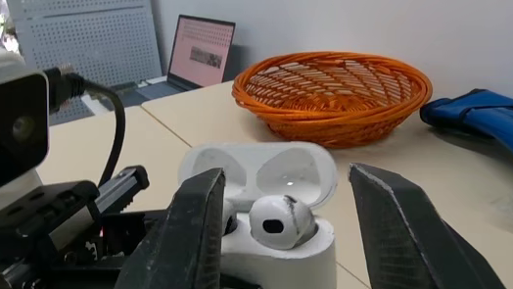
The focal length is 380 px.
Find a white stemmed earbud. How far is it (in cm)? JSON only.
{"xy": [282, 222], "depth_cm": 10.8}
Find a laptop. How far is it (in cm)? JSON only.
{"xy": [202, 43], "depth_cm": 112.0}
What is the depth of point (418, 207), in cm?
7.2
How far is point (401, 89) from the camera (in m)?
0.562
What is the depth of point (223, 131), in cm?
56.0
